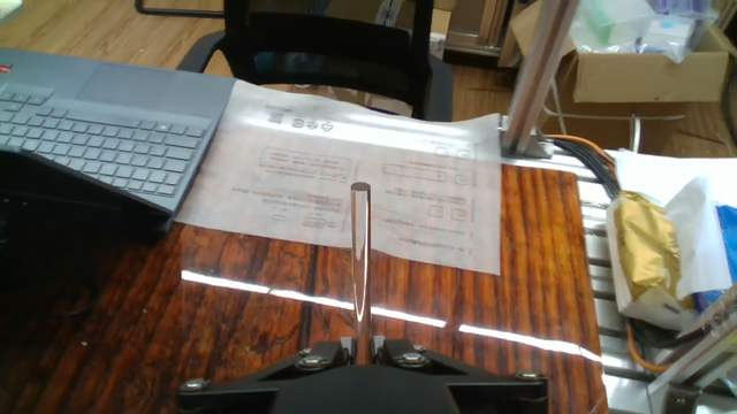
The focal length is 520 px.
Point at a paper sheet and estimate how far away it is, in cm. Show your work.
Pixel: (303, 144)
Edges: (210, 148), (500, 195)
Apparent size = √((500 − 210)² + (195 − 148)²) = 294 px
Real size ≈ 34.5 cm
Depth = focal length × real size / apparent size = 520 × 34.5 / 294 = 61.0 cm
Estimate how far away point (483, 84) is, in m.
2.029
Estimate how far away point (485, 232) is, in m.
0.560
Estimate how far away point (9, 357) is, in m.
0.455
